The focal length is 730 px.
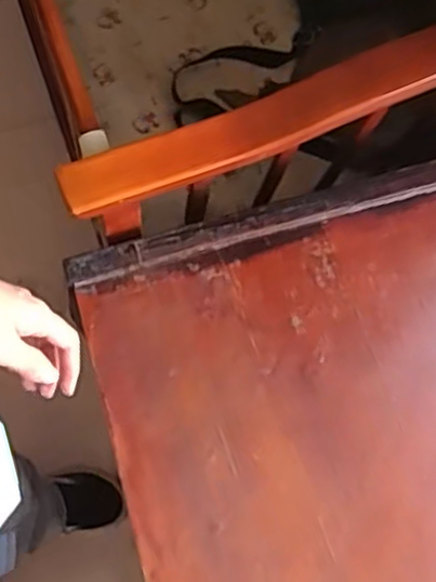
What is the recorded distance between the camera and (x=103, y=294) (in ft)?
2.345

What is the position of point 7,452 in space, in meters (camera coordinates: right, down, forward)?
(-0.196, 0.147, 0.691)

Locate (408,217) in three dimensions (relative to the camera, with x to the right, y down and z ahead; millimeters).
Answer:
(192, -76, 758)

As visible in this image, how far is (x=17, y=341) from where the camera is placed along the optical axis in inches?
20.11

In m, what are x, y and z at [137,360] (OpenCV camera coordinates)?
(-0.077, 0.064, 0.706)

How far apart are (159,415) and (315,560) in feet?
0.597

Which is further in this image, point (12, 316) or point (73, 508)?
point (73, 508)

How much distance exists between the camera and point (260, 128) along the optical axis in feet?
2.074

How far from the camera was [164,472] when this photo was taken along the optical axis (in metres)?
0.692

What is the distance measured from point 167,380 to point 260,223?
178 mm

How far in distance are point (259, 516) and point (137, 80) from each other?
0.695 meters

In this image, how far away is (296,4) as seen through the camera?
3.900 ft

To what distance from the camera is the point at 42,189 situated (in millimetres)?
1570

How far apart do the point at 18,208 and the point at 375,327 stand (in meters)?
1.051

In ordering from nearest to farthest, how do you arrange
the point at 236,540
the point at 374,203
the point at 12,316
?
1. the point at 12,316
2. the point at 236,540
3. the point at 374,203

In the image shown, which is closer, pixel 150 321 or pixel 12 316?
pixel 12 316

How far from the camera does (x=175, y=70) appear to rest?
1.122 meters

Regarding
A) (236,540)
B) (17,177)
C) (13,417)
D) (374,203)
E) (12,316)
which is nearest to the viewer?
(12,316)

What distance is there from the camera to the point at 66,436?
1361 millimetres

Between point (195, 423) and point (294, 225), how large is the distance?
21.5cm

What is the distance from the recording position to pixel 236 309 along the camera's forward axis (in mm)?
721

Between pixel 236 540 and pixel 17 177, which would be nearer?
pixel 236 540

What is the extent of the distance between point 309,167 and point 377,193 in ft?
1.171
